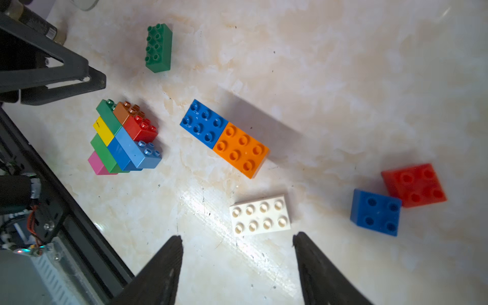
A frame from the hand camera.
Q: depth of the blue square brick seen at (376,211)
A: 0.163 meters.
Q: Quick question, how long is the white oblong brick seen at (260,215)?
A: 0.065 meters.
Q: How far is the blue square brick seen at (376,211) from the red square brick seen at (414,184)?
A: 0.040 meters.
